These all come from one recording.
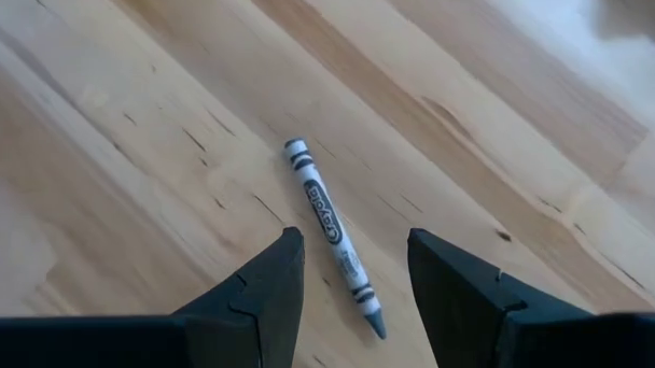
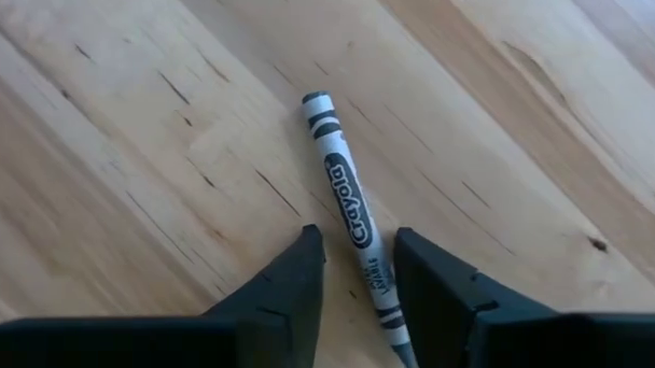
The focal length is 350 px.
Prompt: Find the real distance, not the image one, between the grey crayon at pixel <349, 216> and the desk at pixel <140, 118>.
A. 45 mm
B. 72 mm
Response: B. 72 mm

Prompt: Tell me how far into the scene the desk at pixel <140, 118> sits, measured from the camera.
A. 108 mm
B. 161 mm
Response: A. 108 mm

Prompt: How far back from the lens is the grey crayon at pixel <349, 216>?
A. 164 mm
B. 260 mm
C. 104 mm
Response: C. 104 mm

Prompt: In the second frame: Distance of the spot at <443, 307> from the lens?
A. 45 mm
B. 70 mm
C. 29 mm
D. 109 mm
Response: B. 70 mm

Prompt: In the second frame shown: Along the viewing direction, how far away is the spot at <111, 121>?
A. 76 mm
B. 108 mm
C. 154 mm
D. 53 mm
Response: B. 108 mm

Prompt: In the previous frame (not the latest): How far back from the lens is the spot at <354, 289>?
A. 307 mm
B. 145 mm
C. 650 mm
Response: B. 145 mm

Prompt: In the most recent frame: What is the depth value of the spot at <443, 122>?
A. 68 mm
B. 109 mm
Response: B. 109 mm

